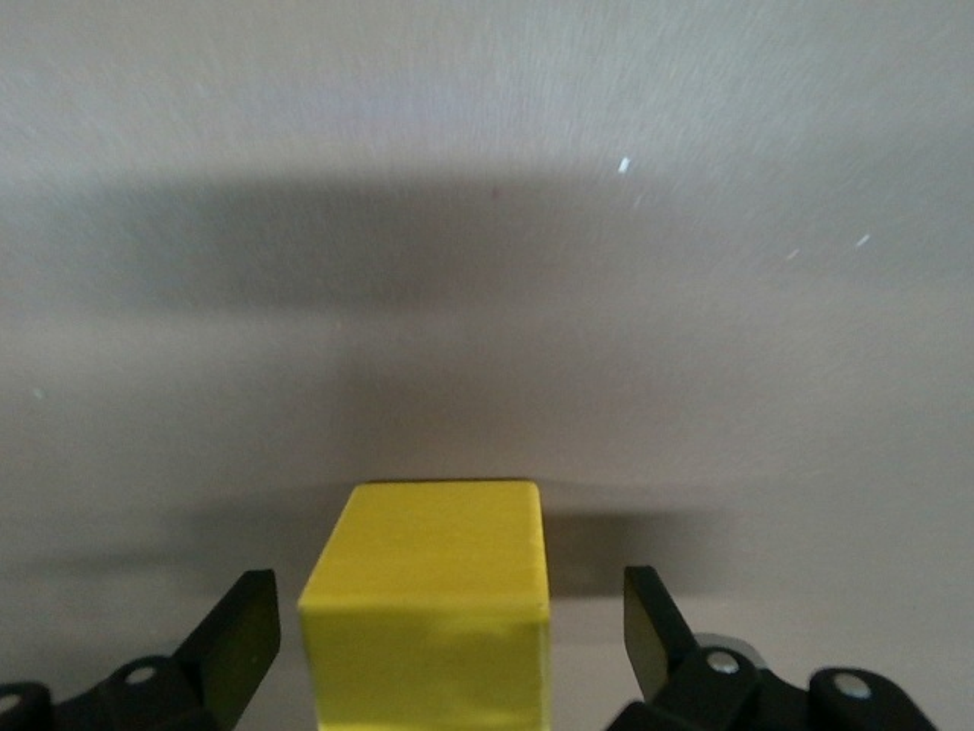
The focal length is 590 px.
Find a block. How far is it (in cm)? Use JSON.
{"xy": [423, 608], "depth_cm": 11.7}
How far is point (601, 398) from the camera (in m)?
0.149
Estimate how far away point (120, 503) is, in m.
0.163
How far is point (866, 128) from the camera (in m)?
0.128
